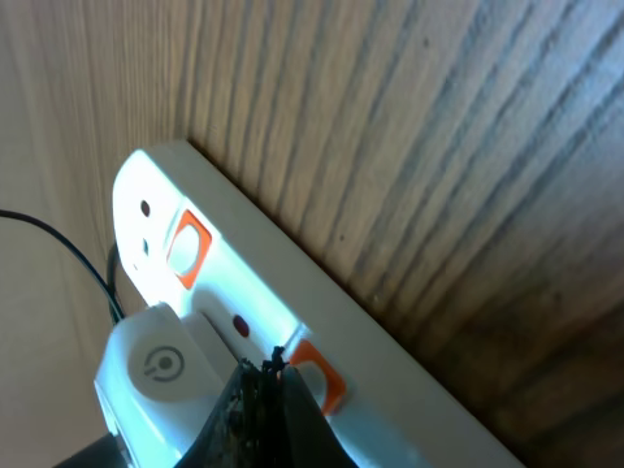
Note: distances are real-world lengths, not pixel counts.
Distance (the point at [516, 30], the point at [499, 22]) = 0.3 centimetres
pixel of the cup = No cup in view
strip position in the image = [252, 299]
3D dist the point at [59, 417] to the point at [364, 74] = 87.8 centimetres
